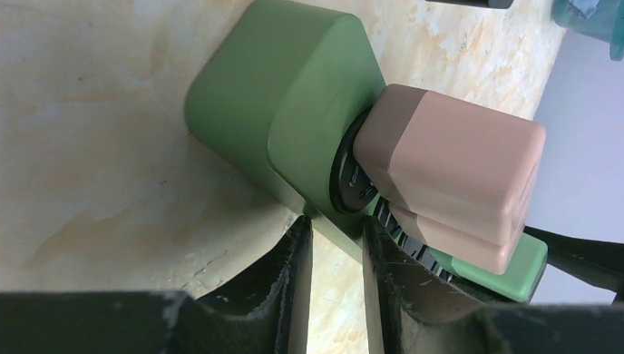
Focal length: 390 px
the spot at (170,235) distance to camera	114 millimetres.
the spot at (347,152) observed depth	112 millimetres.
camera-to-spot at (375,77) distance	113 millimetres.
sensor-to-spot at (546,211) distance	687 millimetres.
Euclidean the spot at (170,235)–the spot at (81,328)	83 millimetres.
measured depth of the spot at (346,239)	145 millimetres.
